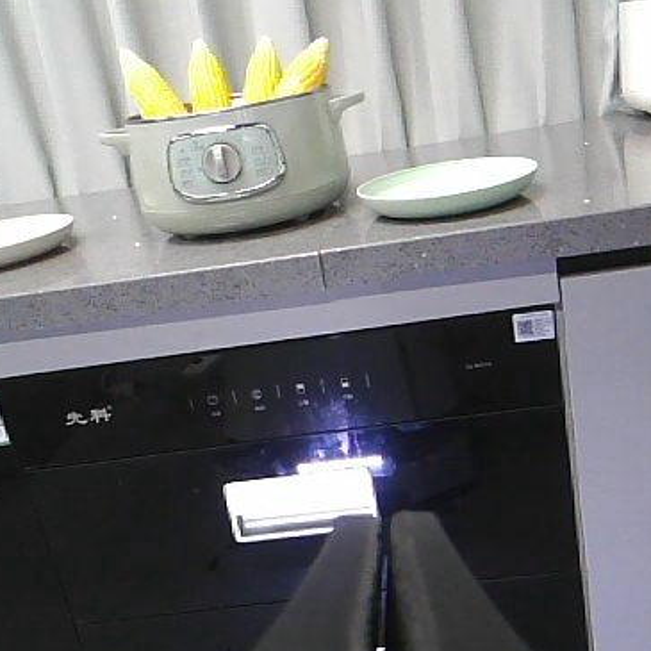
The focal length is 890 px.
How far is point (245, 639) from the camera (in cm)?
105.2
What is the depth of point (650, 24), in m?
1.209
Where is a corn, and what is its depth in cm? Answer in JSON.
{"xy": [156, 95], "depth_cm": 102.1}
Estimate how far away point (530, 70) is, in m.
1.408
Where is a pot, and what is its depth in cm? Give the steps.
Location: (257, 163)
Edges: (132, 182), (345, 148)
Apparent size = √((345 − 132)² + (182 − 148)²) = 216 px
Physical size ≈ 24.1 cm
Distance from the camera = focal length × physical size ÷ apparent size = 890 × 24.1 ÷ 216 = 99.3 cm
